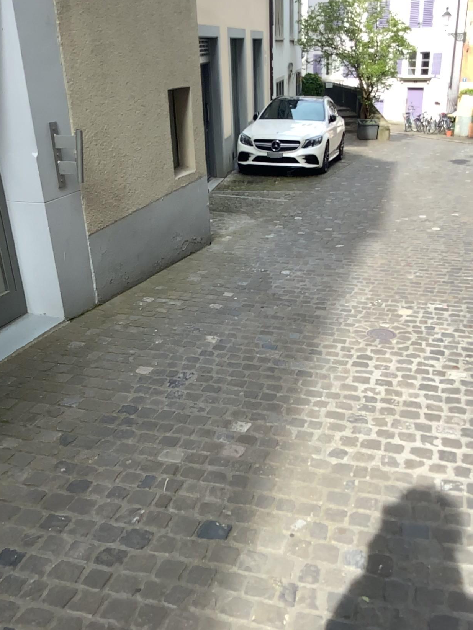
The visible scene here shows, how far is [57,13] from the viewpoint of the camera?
146 inches

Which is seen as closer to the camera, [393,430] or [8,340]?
[393,430]

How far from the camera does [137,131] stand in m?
4.77

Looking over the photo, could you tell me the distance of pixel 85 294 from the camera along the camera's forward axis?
172 inches

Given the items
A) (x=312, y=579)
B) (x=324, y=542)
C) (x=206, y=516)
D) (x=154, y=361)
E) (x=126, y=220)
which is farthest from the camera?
(x=126, y=220)

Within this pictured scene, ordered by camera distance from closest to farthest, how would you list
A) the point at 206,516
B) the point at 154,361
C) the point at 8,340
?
the point at 206,516 < the point at 154,361 < the point at 8,340

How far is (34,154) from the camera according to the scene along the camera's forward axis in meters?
3.68

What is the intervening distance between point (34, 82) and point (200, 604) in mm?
3006

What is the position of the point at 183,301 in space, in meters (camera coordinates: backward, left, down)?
(-4.54, 0.39, -0.11)

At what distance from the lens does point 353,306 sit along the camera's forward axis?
440cm

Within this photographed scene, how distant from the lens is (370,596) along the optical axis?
1.93 metres

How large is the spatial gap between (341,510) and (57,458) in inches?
48.7

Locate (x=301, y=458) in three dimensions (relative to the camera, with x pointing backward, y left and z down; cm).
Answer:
(-265, -28, 63)

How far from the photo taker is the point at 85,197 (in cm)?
420

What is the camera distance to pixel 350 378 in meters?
3.36

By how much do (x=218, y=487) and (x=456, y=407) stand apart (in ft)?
4.37

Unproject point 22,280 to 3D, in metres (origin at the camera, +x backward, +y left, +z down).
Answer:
(-4.02, 1.40, -0.23)

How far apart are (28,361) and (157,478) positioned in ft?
4.80

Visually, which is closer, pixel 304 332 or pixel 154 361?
pixel 154 361

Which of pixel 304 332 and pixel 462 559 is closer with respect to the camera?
pixel 462 559

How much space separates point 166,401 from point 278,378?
647 mm

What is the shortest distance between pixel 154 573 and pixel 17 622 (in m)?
0.44

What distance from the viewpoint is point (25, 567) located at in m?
2.06
